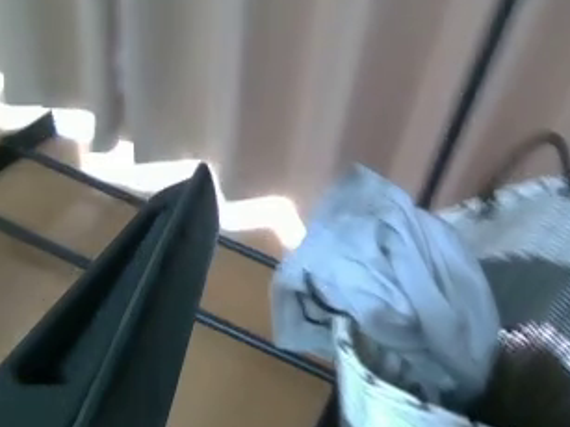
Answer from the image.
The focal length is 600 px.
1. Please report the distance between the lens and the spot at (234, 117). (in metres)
It's 1.040 metres away.
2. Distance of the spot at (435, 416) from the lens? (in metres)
Somewhere near 0.439 metres.
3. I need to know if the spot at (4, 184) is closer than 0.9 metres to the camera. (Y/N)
N
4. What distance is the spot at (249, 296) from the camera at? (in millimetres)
The camera is 1054 millimetres from the spot at (249, 296).
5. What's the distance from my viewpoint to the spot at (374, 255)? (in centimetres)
That's 50.1 centimetres.
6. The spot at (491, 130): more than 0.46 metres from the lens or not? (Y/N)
Y
